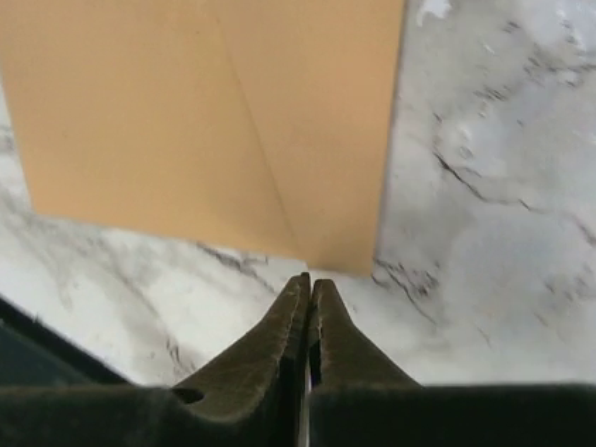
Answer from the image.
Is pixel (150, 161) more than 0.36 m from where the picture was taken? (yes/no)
No.
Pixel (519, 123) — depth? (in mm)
132 mm.
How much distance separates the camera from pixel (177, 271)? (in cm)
18.4 cm.
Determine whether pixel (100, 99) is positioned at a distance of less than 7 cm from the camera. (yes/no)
No.
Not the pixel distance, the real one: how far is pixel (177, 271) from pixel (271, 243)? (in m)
0.037 m.
